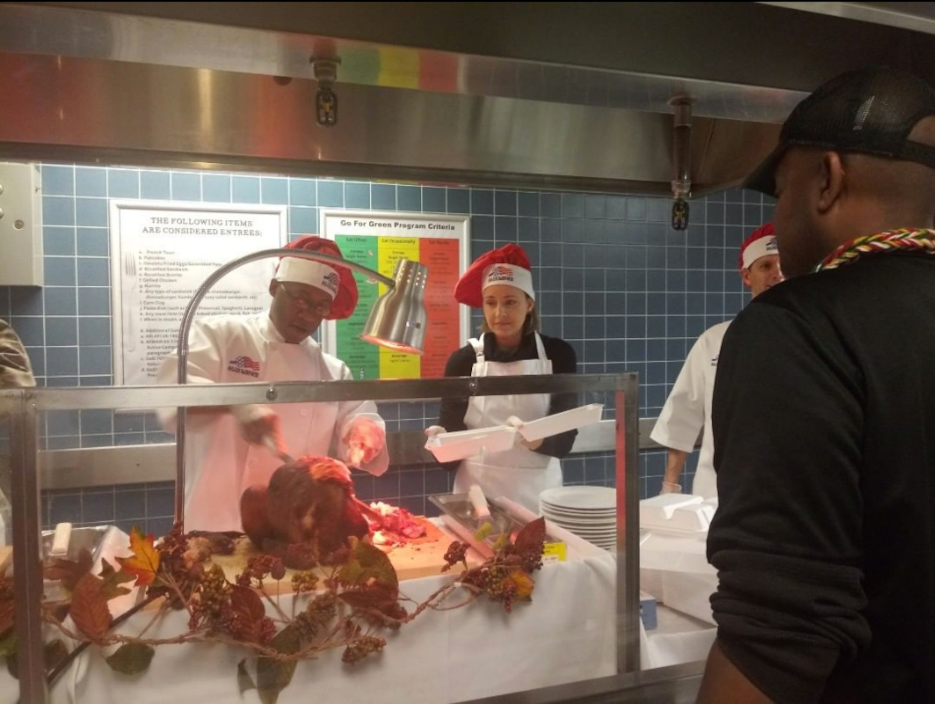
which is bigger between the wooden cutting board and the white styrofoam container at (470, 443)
the wooden cutting board
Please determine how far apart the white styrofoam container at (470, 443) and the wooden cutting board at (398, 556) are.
0.36 m
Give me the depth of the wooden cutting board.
2.46 m
